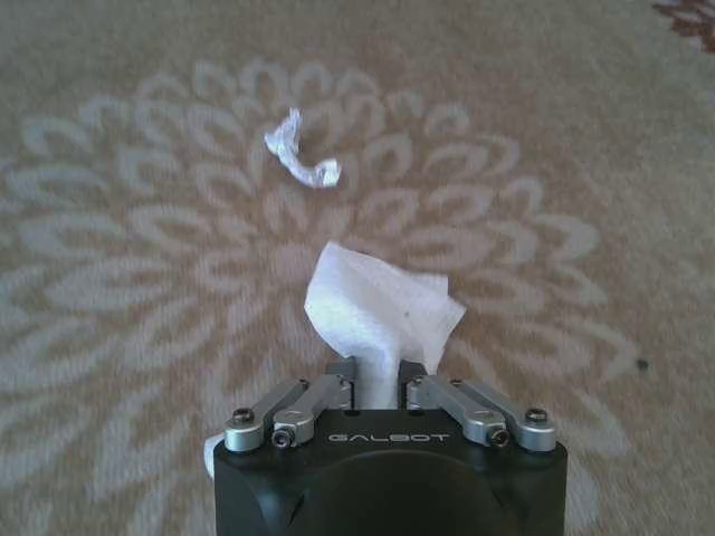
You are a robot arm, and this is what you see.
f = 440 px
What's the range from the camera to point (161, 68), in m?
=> The depth is 0.374 m.
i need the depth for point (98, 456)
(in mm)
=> 212 mm or so.
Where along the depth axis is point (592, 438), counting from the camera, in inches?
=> Roughly 9.8 in.
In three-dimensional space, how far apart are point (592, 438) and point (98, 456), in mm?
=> I'd say 266 mm.
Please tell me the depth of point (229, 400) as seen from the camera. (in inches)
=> That's 9.3 in.
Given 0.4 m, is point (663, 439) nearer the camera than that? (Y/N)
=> Y
